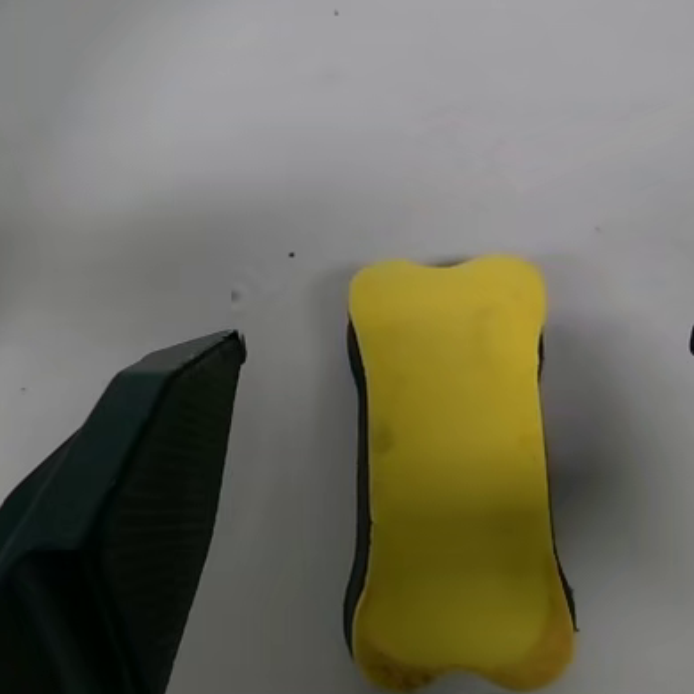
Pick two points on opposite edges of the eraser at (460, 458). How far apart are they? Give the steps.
Actual size ≈ 6.7 cm
Opposite edges: (460, 262), (460, 671)
Size in pixels = 671 − 262 = 409 px
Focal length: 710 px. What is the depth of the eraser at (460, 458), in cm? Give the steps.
Depth = focal length × actual size ÷ size in pixels = 710 × 6.7 ÷ 409 = 11.6 cm
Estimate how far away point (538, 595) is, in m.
0.105
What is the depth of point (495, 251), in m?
0.148
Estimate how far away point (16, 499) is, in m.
0.064
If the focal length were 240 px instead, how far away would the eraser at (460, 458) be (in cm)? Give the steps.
Depth = focal length × actual size ÷ size in pixels = 240 × 6.7 ÷ 409 = 3.9 cm
